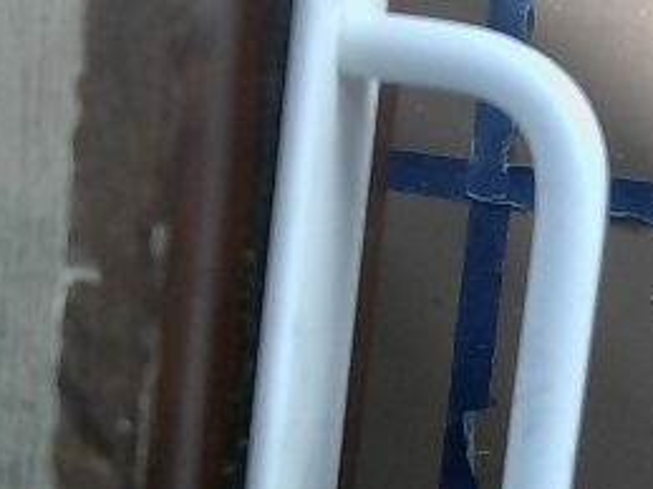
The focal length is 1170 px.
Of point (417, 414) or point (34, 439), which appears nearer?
point (34, 439)

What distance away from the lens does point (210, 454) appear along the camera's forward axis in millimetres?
125

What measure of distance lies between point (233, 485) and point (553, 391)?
0.04m

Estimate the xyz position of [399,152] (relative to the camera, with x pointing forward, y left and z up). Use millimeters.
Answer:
(277, -17, 22)

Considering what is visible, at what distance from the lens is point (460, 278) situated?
27.3 centimetres

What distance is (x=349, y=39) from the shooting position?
12.5cm

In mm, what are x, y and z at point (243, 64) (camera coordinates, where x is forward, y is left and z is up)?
(120, 8, 18)

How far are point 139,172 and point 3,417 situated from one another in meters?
0.09

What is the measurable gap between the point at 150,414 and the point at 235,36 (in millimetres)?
39

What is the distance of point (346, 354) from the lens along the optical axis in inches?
5.83

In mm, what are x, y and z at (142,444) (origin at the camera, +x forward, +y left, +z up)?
(122, 18, -20)

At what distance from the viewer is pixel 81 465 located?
0.13 m

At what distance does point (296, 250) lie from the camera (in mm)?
127

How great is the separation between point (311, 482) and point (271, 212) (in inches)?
1.39

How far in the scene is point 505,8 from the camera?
26.4cm

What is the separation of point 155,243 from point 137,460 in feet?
0.07

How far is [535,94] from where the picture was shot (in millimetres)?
120

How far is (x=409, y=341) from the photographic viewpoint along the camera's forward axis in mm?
280
